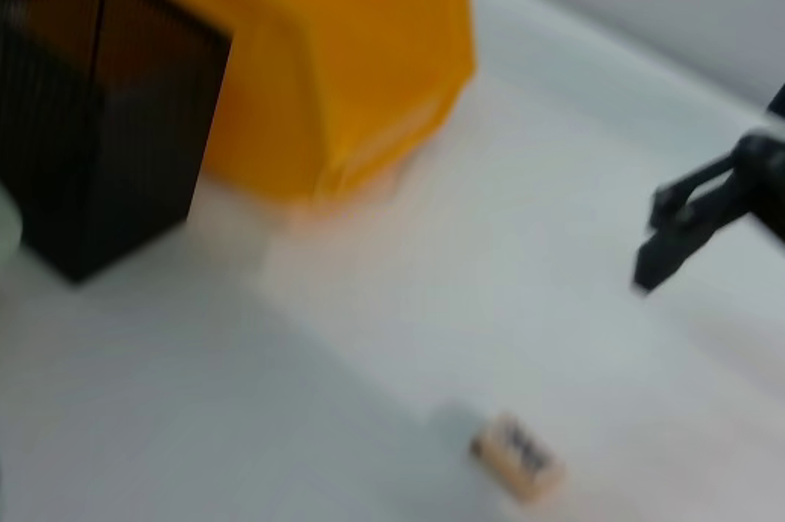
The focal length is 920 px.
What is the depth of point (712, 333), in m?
0.457
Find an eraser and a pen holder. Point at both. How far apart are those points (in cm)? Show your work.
Eraser: at (515, 460), depth ≈ 35.4 cm
Pen holder: at (102, 114), depth ≈ 33.2 cm
Gap in the image plane ≈ 20.1 cm
Depth gap = 35.4 - 33.2 = 2.2 cm
Total distance = √(gap in the image plane² + depth gap²) = √(20.1² + 2.2²) = 20.2 cm
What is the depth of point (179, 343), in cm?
36.6
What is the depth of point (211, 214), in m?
0.425
